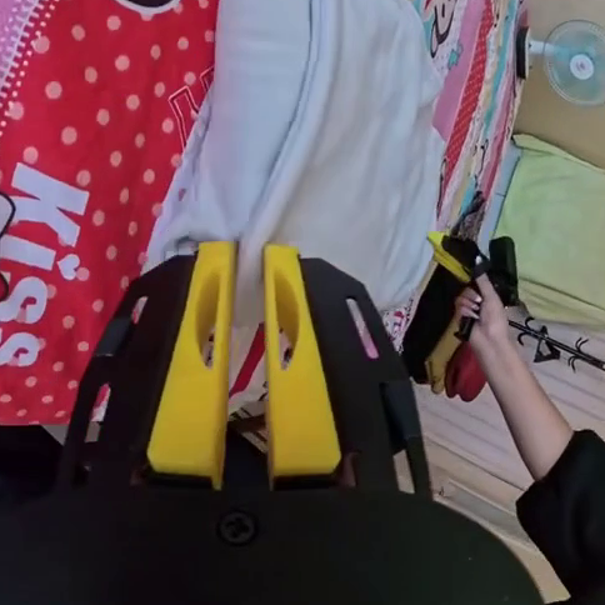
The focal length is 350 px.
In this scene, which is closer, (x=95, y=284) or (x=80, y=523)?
(x=80, y=523)

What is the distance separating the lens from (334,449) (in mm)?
69

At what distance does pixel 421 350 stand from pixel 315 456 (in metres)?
0.816

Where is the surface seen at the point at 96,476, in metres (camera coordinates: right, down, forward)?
(-0.038, 0.035, 0.057)

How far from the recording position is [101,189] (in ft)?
0.452

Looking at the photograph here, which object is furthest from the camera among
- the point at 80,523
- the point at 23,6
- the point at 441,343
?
the point at 441,343

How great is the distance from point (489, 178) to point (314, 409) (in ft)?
4.136

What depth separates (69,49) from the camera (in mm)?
98

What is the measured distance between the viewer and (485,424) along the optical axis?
84.21 inches

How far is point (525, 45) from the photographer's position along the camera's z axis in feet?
3.154

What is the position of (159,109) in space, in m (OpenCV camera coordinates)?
(-0.070, -0.096, 0.148)

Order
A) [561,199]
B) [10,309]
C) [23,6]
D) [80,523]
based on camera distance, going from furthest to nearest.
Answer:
[561,199] > [10,309] > [23,6] > [80,523]

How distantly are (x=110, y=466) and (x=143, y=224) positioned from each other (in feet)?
0.464

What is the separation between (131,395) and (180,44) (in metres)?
0.168

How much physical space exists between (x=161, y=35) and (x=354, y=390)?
175 millimetres

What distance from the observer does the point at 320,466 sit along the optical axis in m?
0.067

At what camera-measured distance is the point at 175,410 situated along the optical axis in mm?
71

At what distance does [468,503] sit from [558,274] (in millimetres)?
1414

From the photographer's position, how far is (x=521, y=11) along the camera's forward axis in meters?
0.909

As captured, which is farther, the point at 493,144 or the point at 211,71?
the point at 493,144

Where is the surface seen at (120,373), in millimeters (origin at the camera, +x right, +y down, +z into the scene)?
(-42, 18, 74)

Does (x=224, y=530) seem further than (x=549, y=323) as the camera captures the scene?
No

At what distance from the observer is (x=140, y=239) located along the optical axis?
0.171 metres
